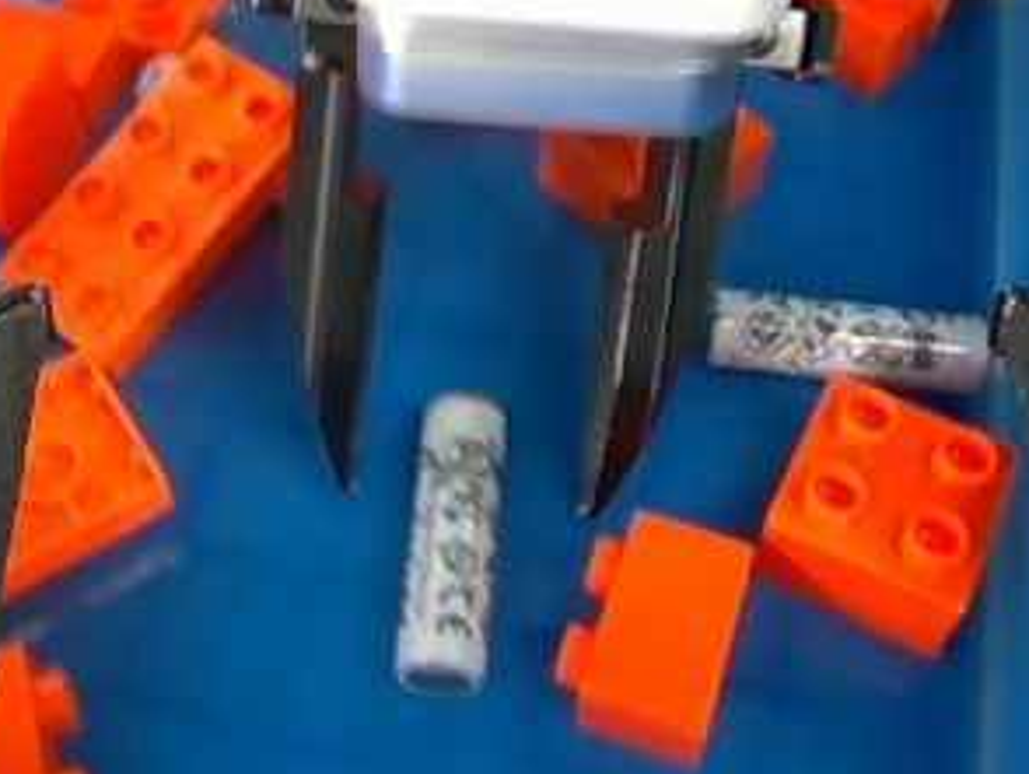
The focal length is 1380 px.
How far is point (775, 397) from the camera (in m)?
0.229
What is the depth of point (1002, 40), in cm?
26.6
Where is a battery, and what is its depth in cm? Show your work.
Location: (453, 541)
Endpoints: (439, 687), (464, 394)
Size in the image = √((464 − 439)² + (687 − 394)²) = 294 px
Actual size ≈ 4.5 cm
Depth = focal length × actual size ÷ size in the image = 1380 × 4.5 ÷ 294 = 21.1 cm
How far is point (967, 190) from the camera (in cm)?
25.2
